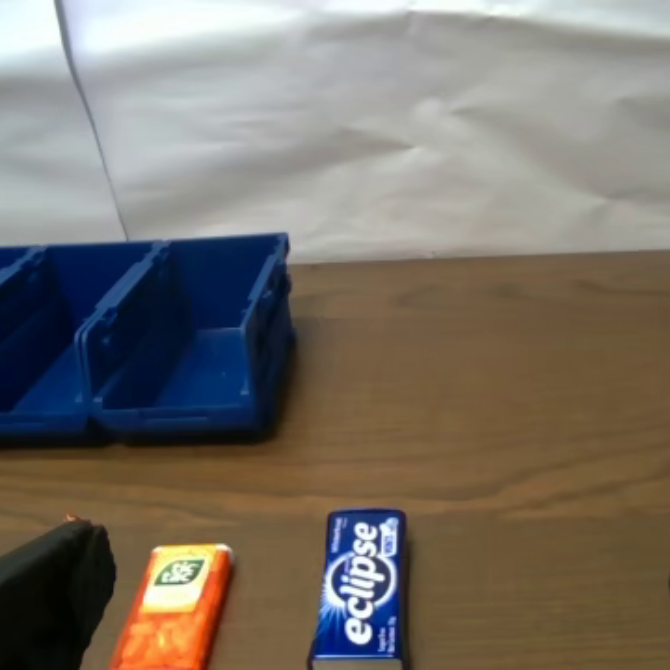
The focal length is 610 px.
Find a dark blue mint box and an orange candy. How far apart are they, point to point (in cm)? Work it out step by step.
Dark blue mint box: at (360, 641), depth ≈ 24.2 cm
Orange candy: at (166, 641), depth ≈ 25.0 cm
Gap in the image plane ≈ 8.1 cm
Depth gap = 25.0 - 24.2 = 0.8 cm
Straight-line distance = √(gap in the image plane² + depth gap²) = √(8.1² + 0.8²) = 8.1 cm
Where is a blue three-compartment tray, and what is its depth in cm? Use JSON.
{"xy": [4, 341], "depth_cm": 42.2}
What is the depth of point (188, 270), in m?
0.481
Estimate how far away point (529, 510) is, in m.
0.325
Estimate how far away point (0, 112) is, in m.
0.544
